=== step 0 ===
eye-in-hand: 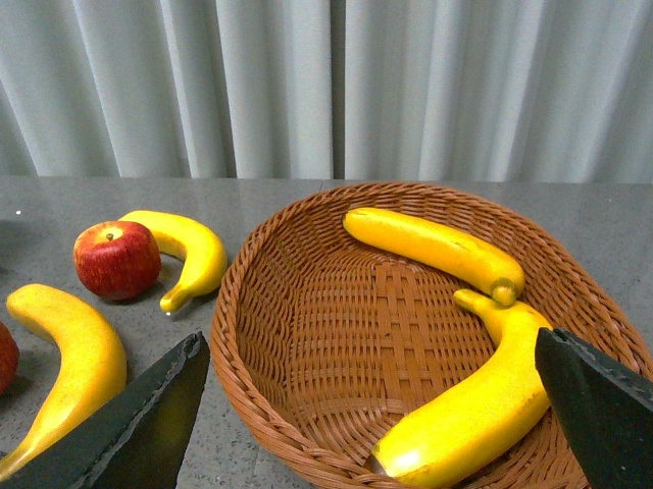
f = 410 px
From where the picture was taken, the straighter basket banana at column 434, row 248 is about 0.366 m away.
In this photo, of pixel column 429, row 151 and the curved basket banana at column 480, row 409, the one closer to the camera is the curved basket banana at column 480, row 409.
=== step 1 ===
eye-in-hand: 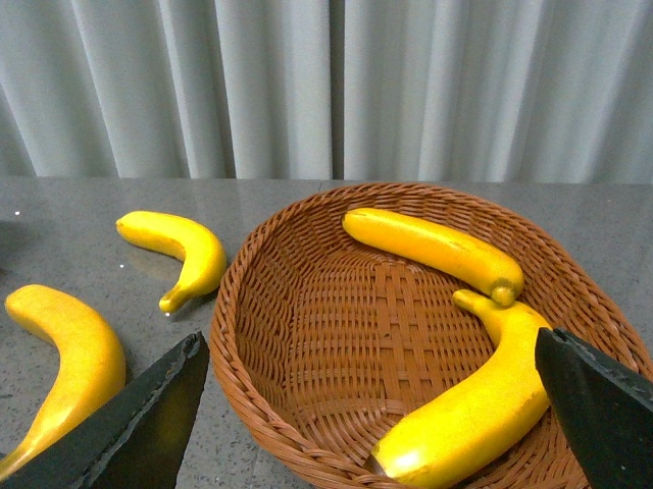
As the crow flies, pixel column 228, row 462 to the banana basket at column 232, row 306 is 0.091 m.
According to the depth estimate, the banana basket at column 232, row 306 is 0.261 m from the camera.
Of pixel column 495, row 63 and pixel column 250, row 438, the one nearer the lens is pixel column 250, row 438.
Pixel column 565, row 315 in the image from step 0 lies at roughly 0.285 m from the camera.
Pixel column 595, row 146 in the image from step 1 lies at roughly 0.588 m from the camera.
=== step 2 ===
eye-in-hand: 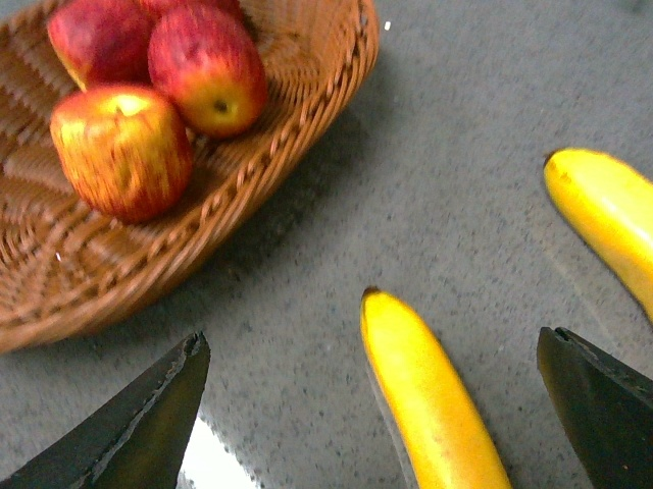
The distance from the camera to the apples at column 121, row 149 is 0.197 m.
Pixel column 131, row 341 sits 0.224 m from the camera.
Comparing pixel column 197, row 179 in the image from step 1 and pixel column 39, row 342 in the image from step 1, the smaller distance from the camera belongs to pixel column 39, row 342 in the image from step 1.
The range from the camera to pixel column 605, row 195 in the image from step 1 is 0.572 m.
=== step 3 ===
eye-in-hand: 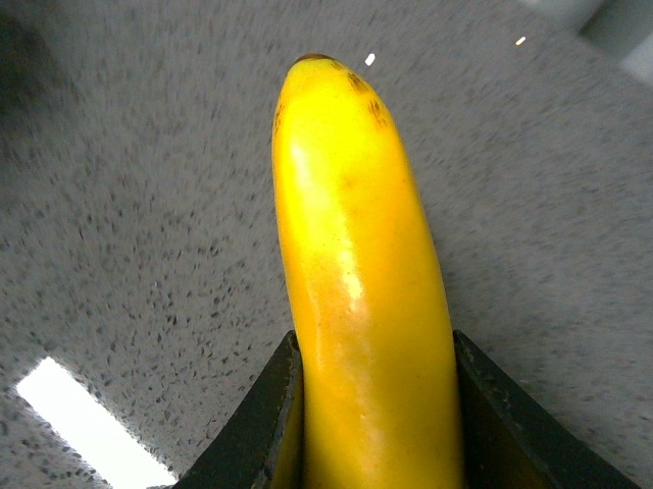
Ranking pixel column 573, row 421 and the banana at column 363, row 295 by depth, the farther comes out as pixel column 573, row 421.
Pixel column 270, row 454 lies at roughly 0.063 m from the camera.
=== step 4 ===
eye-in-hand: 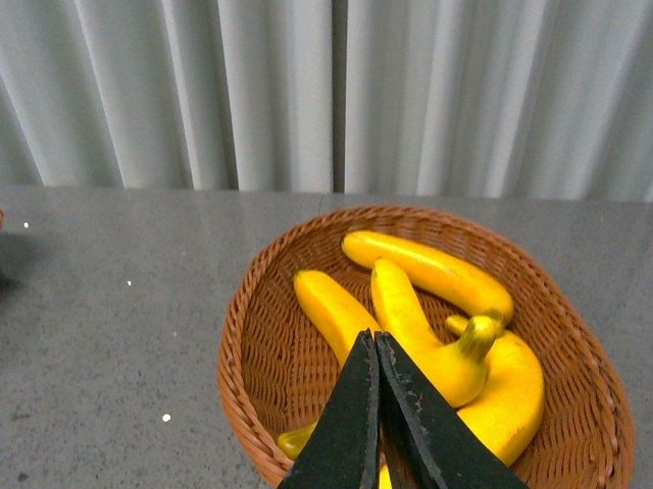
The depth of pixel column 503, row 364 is 0.282 m.
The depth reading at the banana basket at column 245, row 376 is 0.263 m.
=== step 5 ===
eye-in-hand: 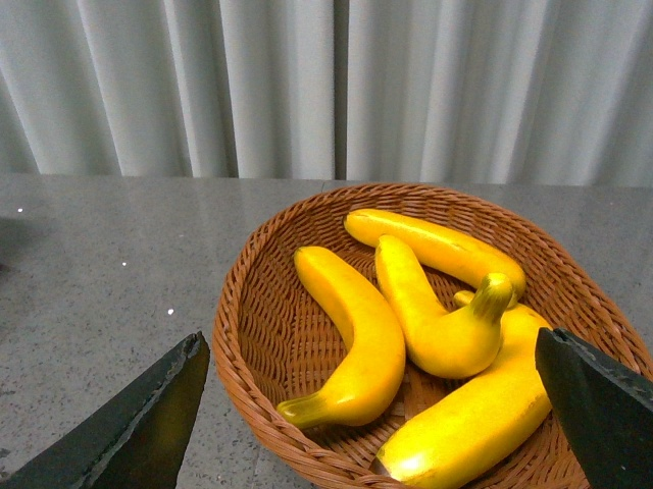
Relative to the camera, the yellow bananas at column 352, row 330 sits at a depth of 0.279 m.
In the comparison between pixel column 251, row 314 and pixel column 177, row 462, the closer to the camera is pixel column 177, row 462.
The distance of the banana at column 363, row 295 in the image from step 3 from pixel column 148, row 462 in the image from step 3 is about 0.101 m.
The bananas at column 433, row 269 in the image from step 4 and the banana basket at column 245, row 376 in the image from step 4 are 0.205 m apart.
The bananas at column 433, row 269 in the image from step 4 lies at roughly 0.383 m from the camera.
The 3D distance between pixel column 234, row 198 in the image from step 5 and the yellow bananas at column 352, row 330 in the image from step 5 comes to 0.355 m.
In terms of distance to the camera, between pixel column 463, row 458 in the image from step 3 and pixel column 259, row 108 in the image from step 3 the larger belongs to pixel column 259, row 108 in the image from step 3.
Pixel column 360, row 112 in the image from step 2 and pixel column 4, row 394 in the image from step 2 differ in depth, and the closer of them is pixel column 4, row 394 in the image from step 2.
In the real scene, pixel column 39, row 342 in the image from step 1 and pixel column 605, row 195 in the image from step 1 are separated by 0.691 m, point to point.
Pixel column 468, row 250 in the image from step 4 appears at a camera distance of 0.412 m.
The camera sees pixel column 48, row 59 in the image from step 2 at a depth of 0.284 m.
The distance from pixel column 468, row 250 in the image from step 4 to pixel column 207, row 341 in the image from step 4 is 0.268 m.
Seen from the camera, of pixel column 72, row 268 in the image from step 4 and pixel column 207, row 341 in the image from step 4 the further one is pixel column 72, row 268 in the image from step 4.
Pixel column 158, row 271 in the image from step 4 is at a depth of 0.457 m.
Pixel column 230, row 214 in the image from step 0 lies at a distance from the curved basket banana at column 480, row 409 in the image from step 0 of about 0.400 m.
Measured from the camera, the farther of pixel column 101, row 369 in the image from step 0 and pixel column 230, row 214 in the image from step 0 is pixel column 230, row 214 in the image from step 0.
